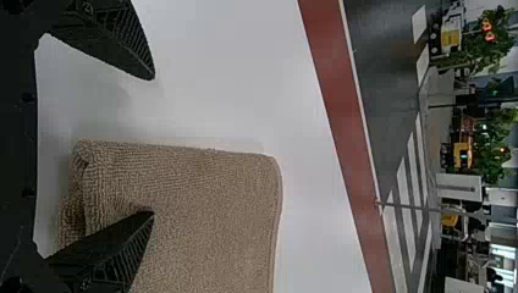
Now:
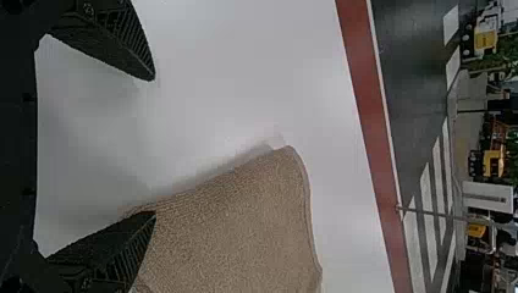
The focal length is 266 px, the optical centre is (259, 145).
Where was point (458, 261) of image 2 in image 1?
[435, 250]
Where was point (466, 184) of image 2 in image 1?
[438, 176]
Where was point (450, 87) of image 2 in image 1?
[421, 84]
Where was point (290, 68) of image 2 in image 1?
[248, 75]
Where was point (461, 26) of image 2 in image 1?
[428, 25]
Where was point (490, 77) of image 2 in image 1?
[457, 73]
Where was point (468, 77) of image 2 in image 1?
[437, 74]
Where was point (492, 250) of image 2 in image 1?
[465, 237]
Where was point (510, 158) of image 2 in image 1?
[477, 149]
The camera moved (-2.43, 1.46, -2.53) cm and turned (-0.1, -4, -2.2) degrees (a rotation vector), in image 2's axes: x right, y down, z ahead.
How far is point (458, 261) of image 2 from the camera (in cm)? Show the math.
Match in image 1: (435, 250)
Lens distortion: small
With the camera's turn undone = (435, 250) rotated by (0.1, 4, 2.2) degrees = (458, 262)
Parallax in y = 262 - 261 = 1 px, too small to triangulate
Estimated depth ≈ 650.4 cm
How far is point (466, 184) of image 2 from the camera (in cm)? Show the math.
Match in image 1: (438, 176)
Lens distortion: small
With the camera's turn undone = (438, 176) rotated by (0.1, 4, 2.2) degrees = (465, 185)
Parallax in x = 465 - 466 = -1 px, too small to triangulate
Estimated depth ≈ 608.1 cm
